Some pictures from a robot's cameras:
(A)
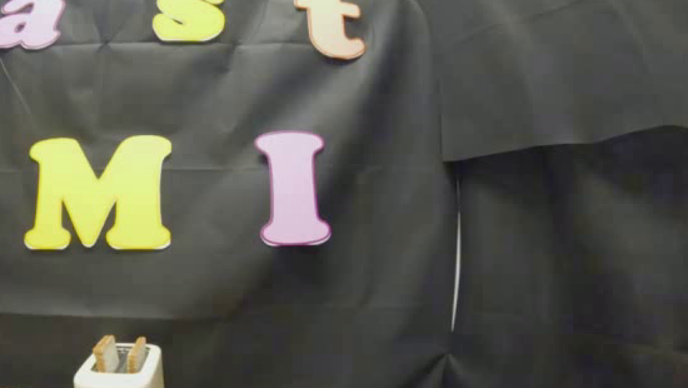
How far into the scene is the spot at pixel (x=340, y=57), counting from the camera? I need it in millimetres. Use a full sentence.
From the viewpoint of this photo, the spot at pixel (x=340, y=57) is 1119 mm away.
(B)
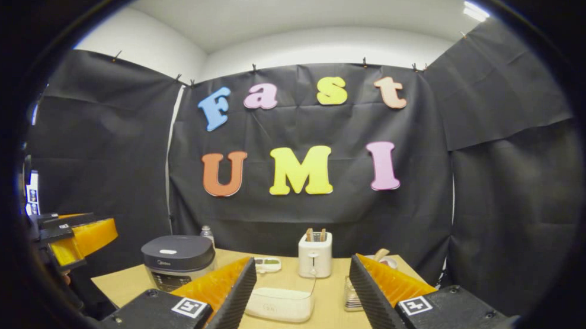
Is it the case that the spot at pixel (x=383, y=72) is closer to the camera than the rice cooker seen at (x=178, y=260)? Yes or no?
No.
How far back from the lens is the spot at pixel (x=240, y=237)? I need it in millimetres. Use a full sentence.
Seen from the camera, the spot at pixel (x=240, y=237) lies at a depth of 1030 mm.
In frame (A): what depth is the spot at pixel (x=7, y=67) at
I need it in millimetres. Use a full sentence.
Seen from the camera, the spot at pixel (x=7, y=67) lies at a depth of 738 mm.
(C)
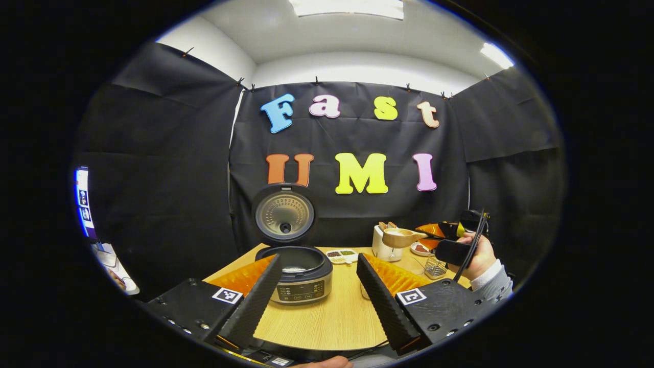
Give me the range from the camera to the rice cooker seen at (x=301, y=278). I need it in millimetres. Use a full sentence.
The rice cooker seen at (x=301, y=278) appears at a camera distance of 324 mm.
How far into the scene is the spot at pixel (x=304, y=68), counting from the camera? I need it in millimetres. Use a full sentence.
Measured from the camera, the spot at pixel (x=304, y=68) is 1096 mm away.
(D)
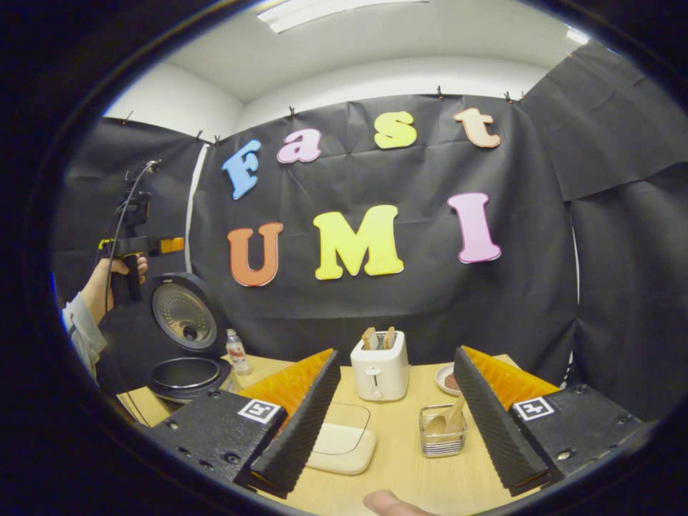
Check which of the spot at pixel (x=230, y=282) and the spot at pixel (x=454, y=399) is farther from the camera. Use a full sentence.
When the spot at pixel (x=230, y=282) and the spot at pixel (x=454, y=399) are compared by camera distance, the farther is the spot at pixel (x=230, y=282).
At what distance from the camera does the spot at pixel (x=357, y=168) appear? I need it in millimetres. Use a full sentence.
The spot at pixel (x=357, y=168) appears at a camera distance of 955 mm.
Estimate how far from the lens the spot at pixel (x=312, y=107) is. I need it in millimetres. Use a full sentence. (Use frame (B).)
The spot at pixel (x=312, y=107) appears at a camera distance of 1166 mm.
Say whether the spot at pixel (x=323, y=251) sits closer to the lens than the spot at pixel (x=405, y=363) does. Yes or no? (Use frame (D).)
No.
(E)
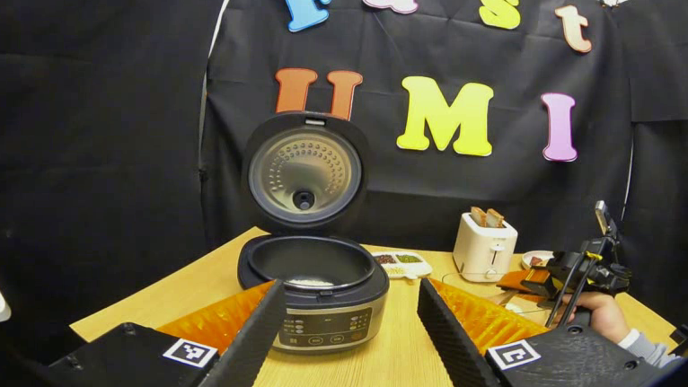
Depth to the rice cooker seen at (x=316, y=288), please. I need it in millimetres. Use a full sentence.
The rice cooker seen at (x=316, y=288) appears at a camera distance of 339 mm.
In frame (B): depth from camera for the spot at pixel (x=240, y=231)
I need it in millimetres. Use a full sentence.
The camera's distance to the spot at pixel (x=240, y=231) comes out to 1038 mm.
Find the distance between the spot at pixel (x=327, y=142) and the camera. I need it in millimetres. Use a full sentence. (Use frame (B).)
The depth of the spot at pixel (x=327, y=142) is 1104 mm.
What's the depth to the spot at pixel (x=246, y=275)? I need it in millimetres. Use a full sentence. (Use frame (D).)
Looking through the camera, the spot at pixel (x=246, y=275) is about 997 mm away.
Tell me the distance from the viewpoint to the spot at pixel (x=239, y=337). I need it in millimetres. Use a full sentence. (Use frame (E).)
The distance from the camera to the spot at pixel (x=239, y=337) is 90 mm.
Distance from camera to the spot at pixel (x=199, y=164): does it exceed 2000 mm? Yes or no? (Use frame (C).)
No.
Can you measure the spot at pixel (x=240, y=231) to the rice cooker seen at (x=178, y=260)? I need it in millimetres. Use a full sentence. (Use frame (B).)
Going straight from the spot at pixel (x=240, y=231) to the rice cooker seen at (x=178, y=260) covers 677 mm.
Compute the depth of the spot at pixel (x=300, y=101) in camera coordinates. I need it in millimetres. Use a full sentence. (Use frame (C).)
The camera is separated from the spot at pixel (x=300, y=101) by 1025 mm.
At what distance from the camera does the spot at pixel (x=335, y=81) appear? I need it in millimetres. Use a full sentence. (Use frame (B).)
Relative to the camera, the spot at pixel (x=335, y=81) sits at a depth of 1200 mm.
